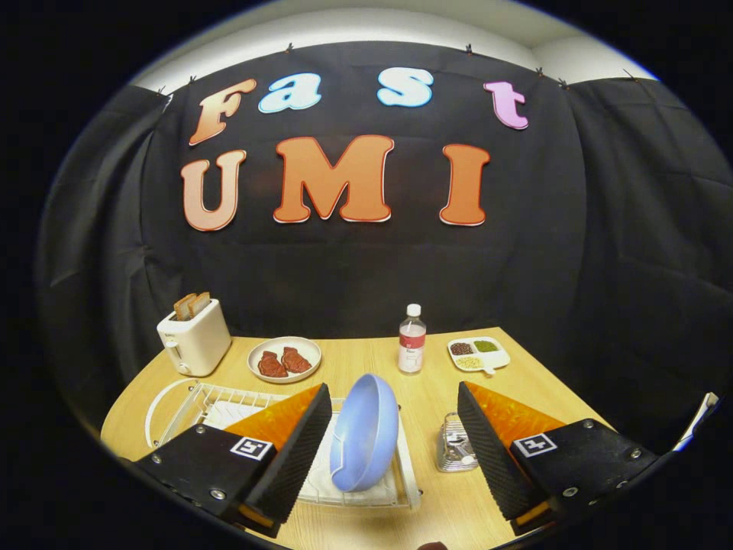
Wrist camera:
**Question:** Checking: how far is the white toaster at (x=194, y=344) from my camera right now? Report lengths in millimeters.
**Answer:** about 444 mm

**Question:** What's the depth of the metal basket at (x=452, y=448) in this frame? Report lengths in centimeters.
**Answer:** about 24.1 cm

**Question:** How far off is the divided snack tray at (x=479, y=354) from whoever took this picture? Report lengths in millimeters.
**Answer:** about 554 mm

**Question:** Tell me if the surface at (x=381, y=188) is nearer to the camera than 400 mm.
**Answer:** no

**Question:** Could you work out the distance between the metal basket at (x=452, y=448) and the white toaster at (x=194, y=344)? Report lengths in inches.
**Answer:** about 21.6 in

